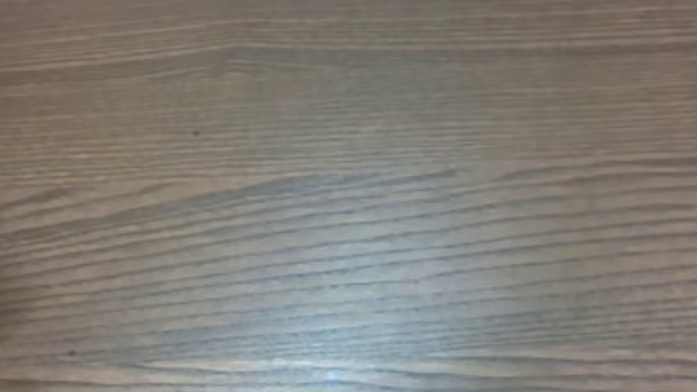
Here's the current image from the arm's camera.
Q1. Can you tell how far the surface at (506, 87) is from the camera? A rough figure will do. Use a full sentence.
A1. From the lens, the surface at (506, 87) is about 43 cm away.

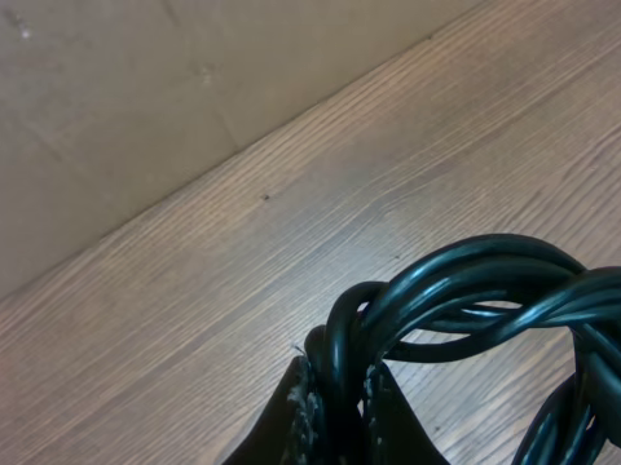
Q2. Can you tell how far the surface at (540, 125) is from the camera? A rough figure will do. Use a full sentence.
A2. From the lens, the surface at (540, 125) is about 47 cm away.

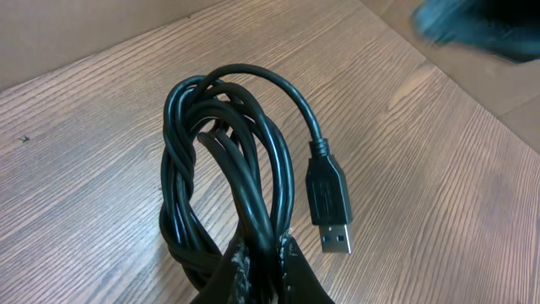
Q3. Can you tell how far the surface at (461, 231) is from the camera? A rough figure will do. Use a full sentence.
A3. From the lens, the surface at (461, 231) is about 47 cm away.

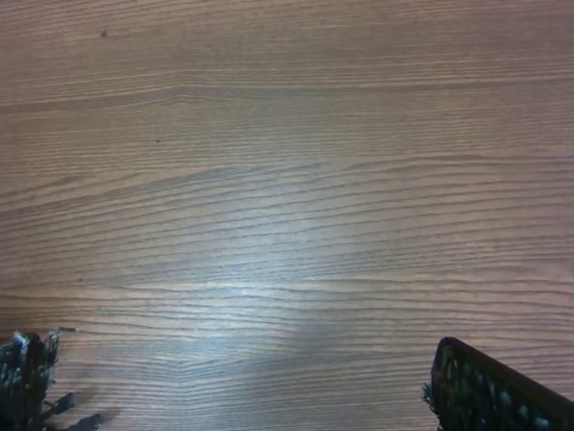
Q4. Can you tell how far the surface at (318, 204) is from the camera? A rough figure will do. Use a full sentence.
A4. From the lens, the surface at (318, 204) is about 40 cm away.

